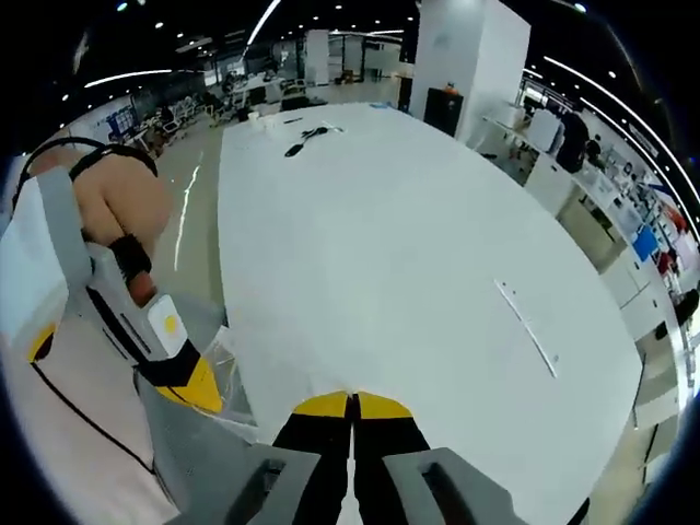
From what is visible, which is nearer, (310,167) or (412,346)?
(412,346)

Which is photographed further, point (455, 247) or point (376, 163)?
point (376, 163)

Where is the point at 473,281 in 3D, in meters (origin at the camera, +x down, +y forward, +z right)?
(0.001, 0.472, 0.276)

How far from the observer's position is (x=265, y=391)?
337 mm

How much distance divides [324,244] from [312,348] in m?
0.241

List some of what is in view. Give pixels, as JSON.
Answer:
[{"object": "thin black cable", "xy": [306, 135]}]

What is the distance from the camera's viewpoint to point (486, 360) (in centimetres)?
37.1

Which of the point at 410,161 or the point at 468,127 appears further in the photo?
the point at 468,127

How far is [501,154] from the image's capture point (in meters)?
2.331

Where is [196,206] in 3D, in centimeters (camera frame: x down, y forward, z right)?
(-88.7, 217.4, -183.2)

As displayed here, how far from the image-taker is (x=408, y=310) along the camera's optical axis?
43.1cm

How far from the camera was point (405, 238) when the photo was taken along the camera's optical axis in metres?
0.537

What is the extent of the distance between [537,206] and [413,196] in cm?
60.3

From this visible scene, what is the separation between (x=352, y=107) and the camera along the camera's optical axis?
1264 mm

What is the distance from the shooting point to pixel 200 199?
2.241 metres

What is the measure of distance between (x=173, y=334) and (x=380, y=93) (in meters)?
5.816

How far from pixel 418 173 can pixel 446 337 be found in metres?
0.588

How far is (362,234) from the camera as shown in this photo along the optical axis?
21.28 inches
